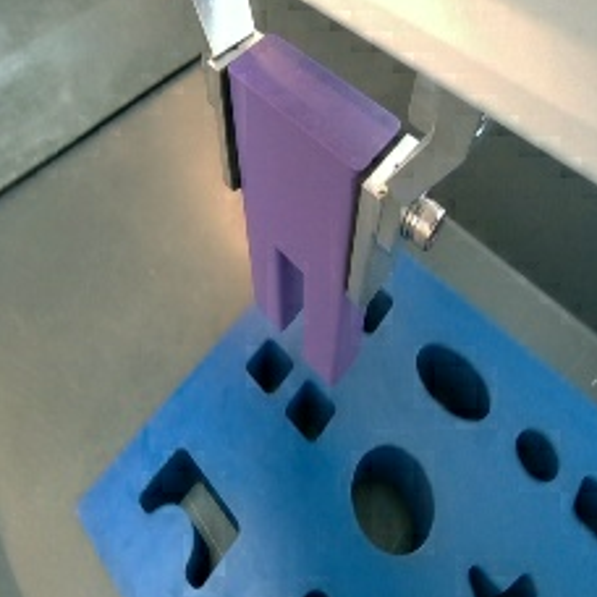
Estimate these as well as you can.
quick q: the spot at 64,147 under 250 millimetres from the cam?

No.

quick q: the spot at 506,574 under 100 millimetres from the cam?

No.

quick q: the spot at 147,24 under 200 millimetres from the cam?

No.

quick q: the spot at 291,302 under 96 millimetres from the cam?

No.

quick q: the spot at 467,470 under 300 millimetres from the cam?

Yes.

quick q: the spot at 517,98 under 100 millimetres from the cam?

Yes.

